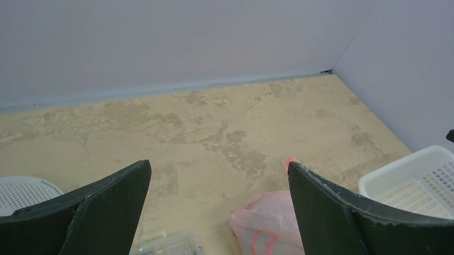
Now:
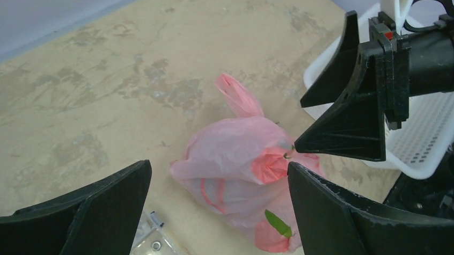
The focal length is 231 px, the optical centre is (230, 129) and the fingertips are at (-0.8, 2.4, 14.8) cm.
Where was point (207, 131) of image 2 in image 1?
[271, 194]
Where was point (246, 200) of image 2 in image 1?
out of view
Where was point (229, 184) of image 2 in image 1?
[279, 245]
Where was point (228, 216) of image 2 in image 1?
out of view
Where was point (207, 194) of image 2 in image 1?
[256, 247]
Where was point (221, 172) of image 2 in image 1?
[281, 227]
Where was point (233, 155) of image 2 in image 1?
[293, 218]
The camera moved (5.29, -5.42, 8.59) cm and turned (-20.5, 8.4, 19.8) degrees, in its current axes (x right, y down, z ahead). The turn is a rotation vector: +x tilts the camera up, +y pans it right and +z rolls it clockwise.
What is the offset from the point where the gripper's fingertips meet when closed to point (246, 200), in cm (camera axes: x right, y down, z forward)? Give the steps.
Match in image 1: out of view, so can't triangulate
Depth ~ 28.6 cm
Right of the camera = (x - centre x) * depth / focal length = (246 - 230) * 28.6 / 231 = 2.0 cm
Down from the camera = (y - centre y) * depth / focal length = (200 - 129) * 28.6 / 231 = 8.8 cm
Offset = (right, down, depth) - fingertips = (2.0, 8.8, 28.6) - (-0.8, 2.4, 14.8) = (2.8, 6.4, 13.8) cm
Between the fingers? no
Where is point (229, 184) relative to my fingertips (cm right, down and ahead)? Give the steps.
Match in image 1: (279, 245)
Lens distortion: small
Corrected for the turn = (279, 245) rotated by (20.5, -8.4, -19.8) degrees = (261, 139)
Disparity in y = 139 - 184 = -45 px
Pixels from centre = 139 - 129 = 10 px
Depth = (focal length * move down - pixels from centre * move ahead) / disparity = (231 * (-5.42) - 10 * 8.59) / (-45) = (-1252.02 - 85.9) / (-45) = -1337.92 / (-45) = 29.7 cm
Right of the camera = (x - centre x) * depth / focal length = (229 - 230) * 29.7 / 231 = -0.1 cm
Down from the camera = (y - centre y) * depth / focal length = (184 - 129) * 29.7 / 231 = 7.1 cm
Offset = (right, down, depth) - fingertips = (-0.1, 7.1, 29.7) - (-0.8, 2.4, 14.8) = (0.7, 4.7, 14.9) cm
Between the fingers? no
